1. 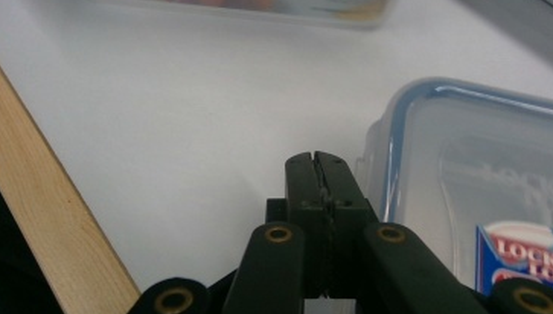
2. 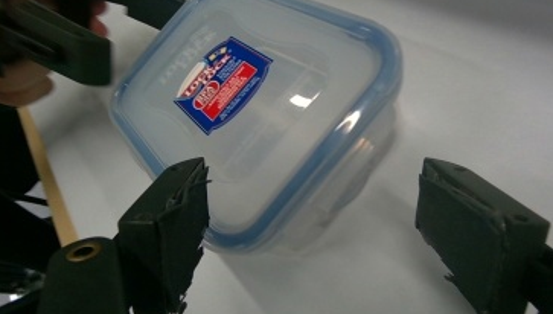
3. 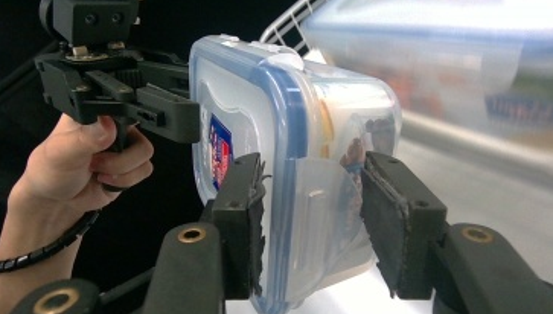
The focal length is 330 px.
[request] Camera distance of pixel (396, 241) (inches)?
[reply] The camera is 3.1in from pixel (396, 241).
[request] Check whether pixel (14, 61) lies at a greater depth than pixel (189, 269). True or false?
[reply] True.
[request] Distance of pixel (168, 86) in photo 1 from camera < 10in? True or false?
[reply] True.
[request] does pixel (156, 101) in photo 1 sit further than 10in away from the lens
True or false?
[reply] False.
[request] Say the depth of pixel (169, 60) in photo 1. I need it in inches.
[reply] 6.9in, roughly.
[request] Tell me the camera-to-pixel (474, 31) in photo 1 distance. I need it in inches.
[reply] 7.4in.
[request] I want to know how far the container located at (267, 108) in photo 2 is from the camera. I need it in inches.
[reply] Looks like 4.6in.
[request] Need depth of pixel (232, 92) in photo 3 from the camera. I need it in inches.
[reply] Roughly 5.9in from the viewpoint.
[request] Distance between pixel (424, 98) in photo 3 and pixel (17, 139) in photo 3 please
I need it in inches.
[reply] Close to 47.0in.
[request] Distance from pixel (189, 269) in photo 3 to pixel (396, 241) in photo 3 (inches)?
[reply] I get 1.9in.
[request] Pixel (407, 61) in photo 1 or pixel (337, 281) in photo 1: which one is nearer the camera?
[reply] Going with pixel (337, 281) in photo 1.
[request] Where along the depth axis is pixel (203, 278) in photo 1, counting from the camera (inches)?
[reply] 5.2in, roughly.
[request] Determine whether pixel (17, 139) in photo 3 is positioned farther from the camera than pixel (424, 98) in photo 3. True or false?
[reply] True.
